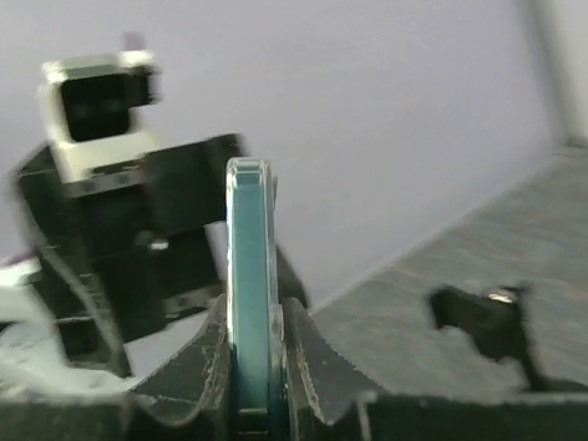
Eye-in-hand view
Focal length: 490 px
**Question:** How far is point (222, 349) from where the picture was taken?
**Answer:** Somewhere near 99 mm.

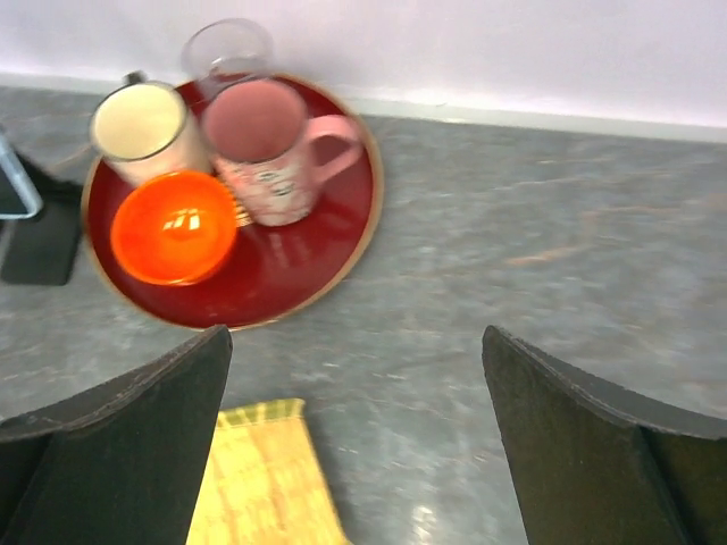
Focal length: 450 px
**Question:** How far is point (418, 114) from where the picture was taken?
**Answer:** Somewhere near 515 mm.

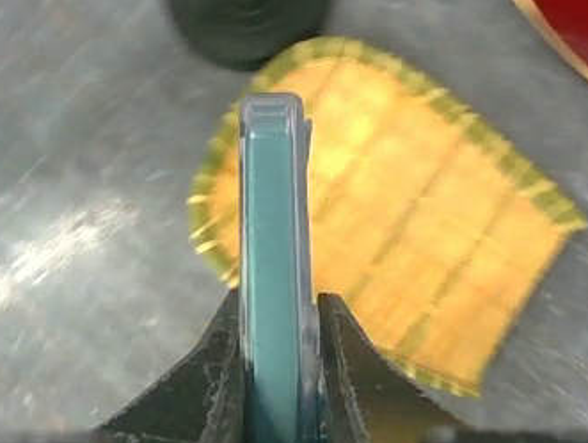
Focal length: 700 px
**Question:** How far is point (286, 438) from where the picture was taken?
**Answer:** Somewhere near 98 mm.

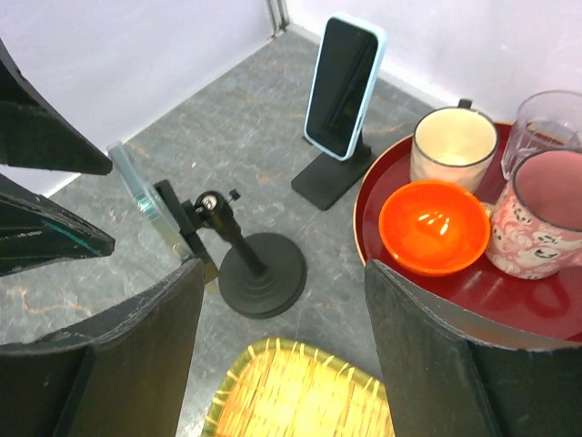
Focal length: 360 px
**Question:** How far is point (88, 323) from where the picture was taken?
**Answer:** Somewhere near 84 mm.

